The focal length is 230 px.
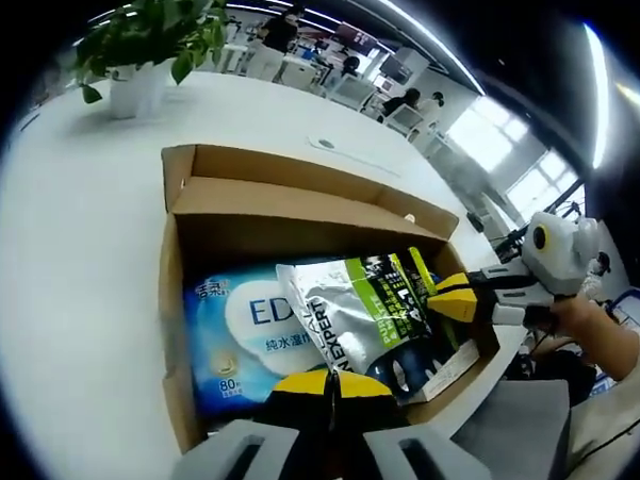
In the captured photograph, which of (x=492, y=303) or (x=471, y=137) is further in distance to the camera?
(x=471, y=137)

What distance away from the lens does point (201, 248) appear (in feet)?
0.45

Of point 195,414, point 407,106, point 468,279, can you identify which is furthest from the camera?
point 407,106

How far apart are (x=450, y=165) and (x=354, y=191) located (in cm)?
467.4

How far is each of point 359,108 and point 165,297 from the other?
2938 mm

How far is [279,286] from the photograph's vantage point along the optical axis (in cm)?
15.9

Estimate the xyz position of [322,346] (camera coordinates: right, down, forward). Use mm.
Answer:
(1, 59, 115)

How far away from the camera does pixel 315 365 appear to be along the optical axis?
0.425 feet

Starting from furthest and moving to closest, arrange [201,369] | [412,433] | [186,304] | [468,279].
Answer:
[468,279] → [186,304] → [201,369] → [412,433]

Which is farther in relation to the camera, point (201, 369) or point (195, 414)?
point (201, 369)

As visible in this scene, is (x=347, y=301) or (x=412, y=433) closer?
(x=412, y=433)

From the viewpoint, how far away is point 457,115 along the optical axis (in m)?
3.90

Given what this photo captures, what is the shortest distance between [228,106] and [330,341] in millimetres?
564

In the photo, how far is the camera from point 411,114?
2.52 metres

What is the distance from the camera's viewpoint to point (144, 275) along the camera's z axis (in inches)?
6.24

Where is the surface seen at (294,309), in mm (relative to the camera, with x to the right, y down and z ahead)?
(-15, 39, 123)

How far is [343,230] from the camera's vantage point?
0.583 feet

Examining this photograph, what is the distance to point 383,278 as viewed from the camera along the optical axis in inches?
7.03

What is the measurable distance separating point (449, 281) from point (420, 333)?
0.07m

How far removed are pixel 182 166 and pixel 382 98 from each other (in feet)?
11.13

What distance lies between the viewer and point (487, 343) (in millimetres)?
182

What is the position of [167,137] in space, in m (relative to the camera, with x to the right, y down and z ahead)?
(-0.261, -0.183, 0.291)

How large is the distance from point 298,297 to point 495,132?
17.822ft
